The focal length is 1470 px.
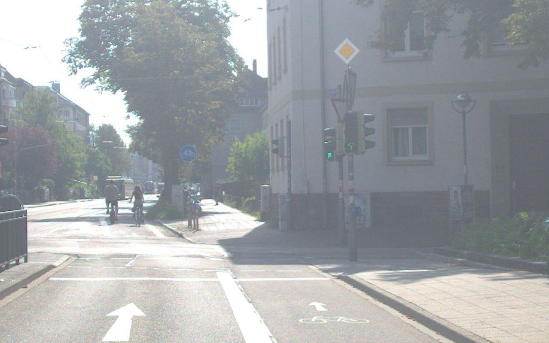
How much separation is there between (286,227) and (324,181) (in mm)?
3633

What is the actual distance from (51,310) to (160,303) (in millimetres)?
1618

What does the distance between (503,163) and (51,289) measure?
2232cm

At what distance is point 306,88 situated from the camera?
143ft

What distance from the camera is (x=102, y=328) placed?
15.9 meters

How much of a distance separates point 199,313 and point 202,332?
254 centimetres

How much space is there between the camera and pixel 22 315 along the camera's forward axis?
58.0 feet

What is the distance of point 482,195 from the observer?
1557 inches

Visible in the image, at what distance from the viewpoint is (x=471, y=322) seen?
15475mm

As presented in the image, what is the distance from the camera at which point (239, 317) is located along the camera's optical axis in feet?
57.0

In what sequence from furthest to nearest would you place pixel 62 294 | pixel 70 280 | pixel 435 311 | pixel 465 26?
pixel 465 26
pixel 70 280
pixel 62 294
pixel 435 311

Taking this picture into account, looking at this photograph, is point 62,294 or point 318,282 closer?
point 62,294

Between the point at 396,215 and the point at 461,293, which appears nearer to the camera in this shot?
the point at 461,293

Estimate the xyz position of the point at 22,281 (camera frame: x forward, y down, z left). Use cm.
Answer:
(2230, 166, 383)

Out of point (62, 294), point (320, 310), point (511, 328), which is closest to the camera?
point (511, 328)

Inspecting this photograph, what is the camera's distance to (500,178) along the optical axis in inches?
1645

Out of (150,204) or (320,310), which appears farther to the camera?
(150,204)

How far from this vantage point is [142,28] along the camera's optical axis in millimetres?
79675

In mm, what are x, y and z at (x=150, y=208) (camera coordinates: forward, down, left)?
(57577, 1452, 4836)

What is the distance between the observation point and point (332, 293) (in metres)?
21.4

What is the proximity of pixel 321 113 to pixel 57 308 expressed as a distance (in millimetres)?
25663

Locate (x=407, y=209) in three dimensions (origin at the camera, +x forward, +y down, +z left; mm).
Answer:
(42772, 1107, -3847)

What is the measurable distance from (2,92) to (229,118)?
55176 mm
